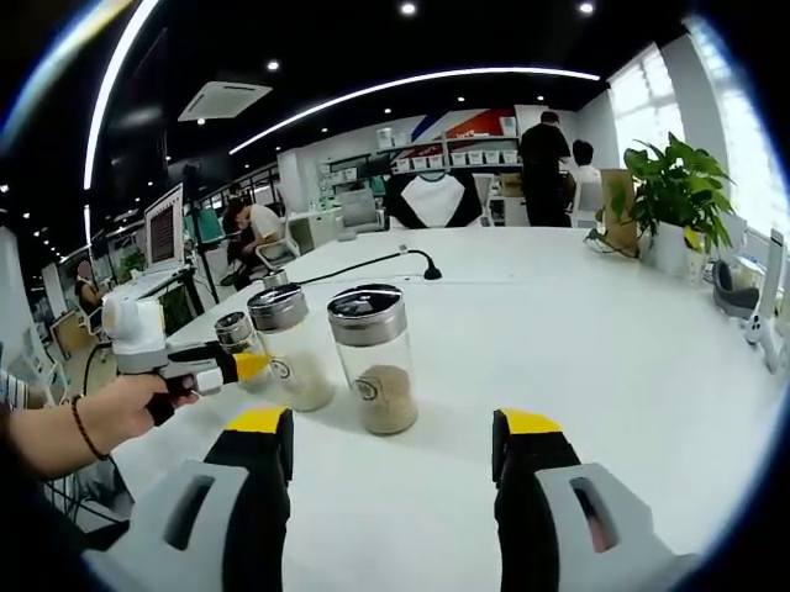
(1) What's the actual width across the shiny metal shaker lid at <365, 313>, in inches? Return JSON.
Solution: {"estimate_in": 1.9}
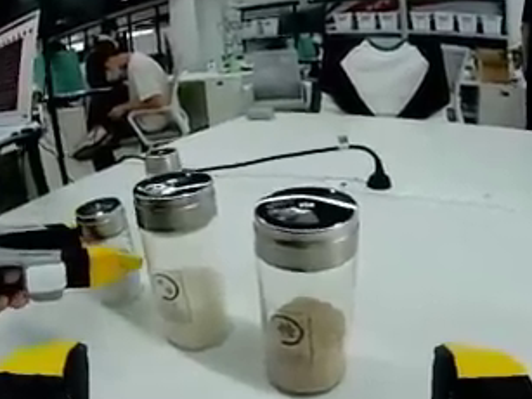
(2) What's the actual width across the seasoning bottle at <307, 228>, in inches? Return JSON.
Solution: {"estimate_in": 1.9}
